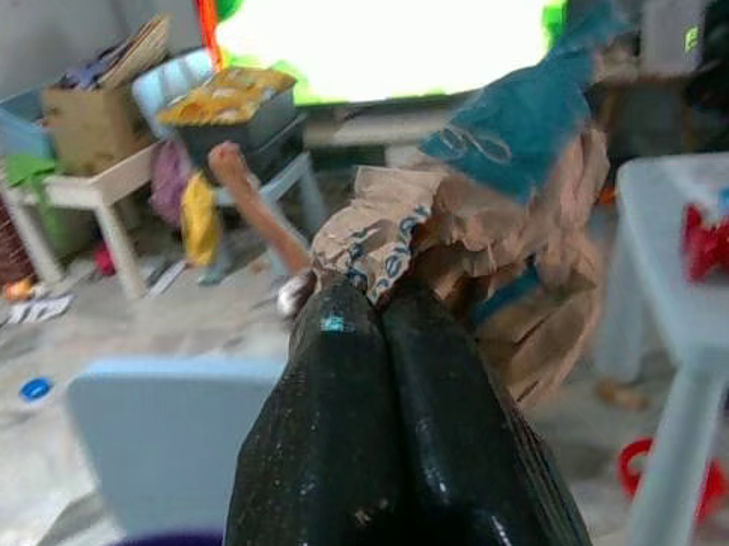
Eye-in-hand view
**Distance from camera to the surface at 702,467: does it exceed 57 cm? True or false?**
true

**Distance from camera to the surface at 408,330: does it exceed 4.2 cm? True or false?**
true

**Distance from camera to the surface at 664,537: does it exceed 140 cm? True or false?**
false

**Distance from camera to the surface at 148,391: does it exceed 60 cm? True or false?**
false

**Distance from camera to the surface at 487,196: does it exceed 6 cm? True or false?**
true

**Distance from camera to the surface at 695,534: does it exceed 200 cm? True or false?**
false

